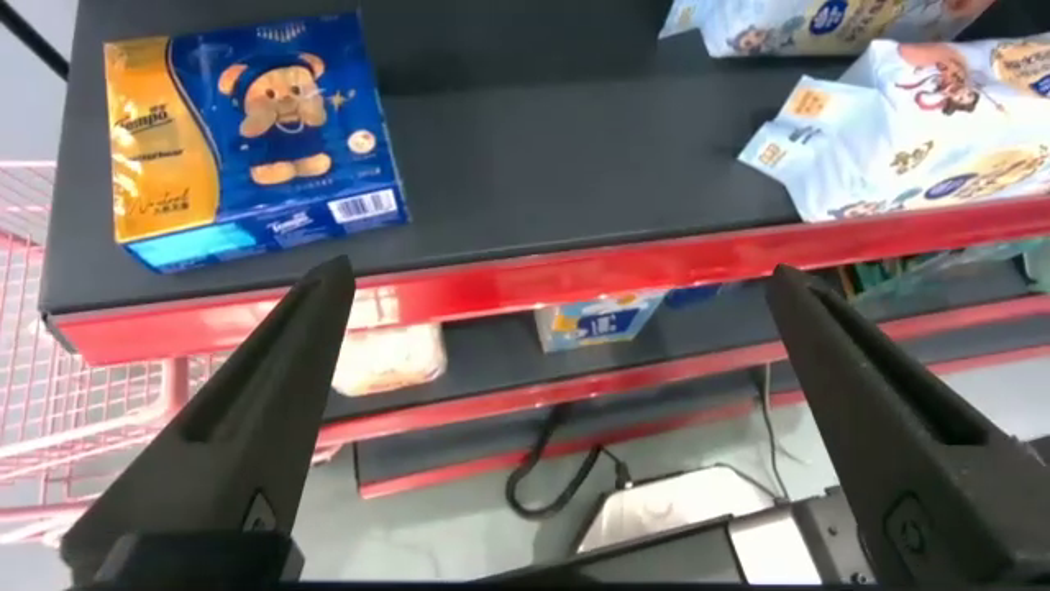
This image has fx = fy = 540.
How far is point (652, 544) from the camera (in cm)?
37.7
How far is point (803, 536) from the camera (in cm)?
38.4
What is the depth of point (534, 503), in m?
1.197
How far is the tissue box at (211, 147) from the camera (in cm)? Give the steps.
Actual size ≈ 15.6 cm
Opposite edges: (111, 161), (383, 124)
Size in pixels = √((383 - 111)² + (161 - 124)²) = 275 px
Depth = focal length · actual size / size in pixels = 540 · 15.6 / 275 = 30.6 cm
